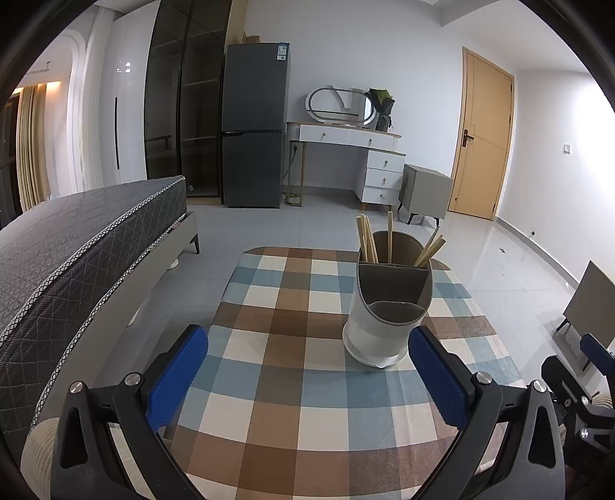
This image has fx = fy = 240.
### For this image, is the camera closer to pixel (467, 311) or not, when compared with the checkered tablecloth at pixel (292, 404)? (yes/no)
no

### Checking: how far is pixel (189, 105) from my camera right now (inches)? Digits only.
59

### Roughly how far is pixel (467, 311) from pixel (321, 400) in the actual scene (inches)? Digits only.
16

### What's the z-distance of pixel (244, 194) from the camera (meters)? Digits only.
1.87

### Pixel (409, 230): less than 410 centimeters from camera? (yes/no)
yes

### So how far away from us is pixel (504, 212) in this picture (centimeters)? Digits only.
233

